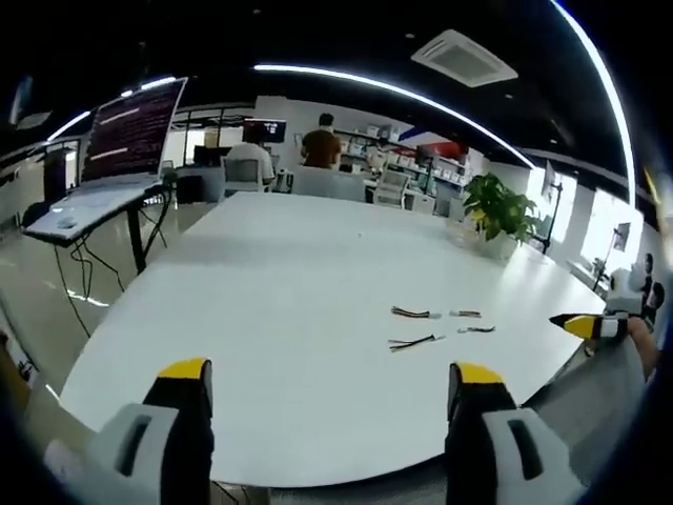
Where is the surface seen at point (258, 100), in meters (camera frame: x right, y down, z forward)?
(-1.937, -4.159, 4.333)

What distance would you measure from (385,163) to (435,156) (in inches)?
44.07

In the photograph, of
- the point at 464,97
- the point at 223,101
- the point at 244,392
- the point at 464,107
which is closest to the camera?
the point at 244,392

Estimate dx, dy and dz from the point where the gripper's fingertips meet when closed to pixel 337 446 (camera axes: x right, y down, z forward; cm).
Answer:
(0.6, 11.0, 2.0)

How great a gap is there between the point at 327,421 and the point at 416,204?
3.459 m

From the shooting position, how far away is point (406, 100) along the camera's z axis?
409.9 cm

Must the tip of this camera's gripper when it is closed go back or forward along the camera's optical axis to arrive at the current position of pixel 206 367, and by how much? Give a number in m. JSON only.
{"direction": "back", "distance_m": 0.036}

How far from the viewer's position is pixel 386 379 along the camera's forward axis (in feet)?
0.732

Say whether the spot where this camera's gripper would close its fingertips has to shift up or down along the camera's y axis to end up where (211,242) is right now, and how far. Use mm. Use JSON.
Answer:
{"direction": "up", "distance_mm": 98}

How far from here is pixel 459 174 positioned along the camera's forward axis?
17.490 ft

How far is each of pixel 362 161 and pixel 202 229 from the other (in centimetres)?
534.3

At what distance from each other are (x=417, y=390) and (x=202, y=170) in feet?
15.729

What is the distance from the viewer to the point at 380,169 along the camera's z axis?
4121mm

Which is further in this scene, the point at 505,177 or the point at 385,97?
the point at 505,177

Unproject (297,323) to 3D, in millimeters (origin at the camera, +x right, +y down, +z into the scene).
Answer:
(-49, 82, 289)

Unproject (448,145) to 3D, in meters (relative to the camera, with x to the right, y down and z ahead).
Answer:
(3.403, -3.460, 5.265)

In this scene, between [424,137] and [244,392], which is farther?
[424,137]

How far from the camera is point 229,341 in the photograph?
23.6 centimetres

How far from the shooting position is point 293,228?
0.641 meters

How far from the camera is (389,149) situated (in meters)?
5.230

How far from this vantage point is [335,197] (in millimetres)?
1364

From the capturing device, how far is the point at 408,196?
3.220m

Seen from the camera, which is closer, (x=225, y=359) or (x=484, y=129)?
(x=225, y=359)

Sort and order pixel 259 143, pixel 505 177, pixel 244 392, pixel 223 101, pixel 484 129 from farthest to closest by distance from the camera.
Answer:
pixel 505 177, pixel 223 101, pixel 484 129, pixel 259 143, pixel 244 392

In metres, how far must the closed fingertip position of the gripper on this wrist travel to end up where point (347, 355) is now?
0.142

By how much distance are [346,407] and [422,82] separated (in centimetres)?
475.1

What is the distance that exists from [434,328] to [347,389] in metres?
0.184
